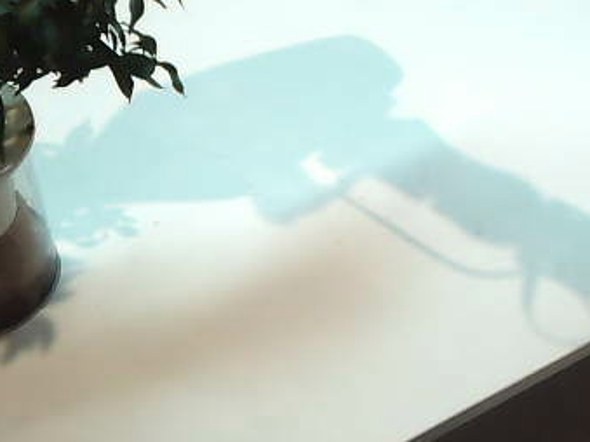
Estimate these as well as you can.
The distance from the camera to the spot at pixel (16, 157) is 432 mm.
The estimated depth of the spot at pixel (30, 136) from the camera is 443 mm.
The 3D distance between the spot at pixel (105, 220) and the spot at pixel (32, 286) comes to 85 mm.
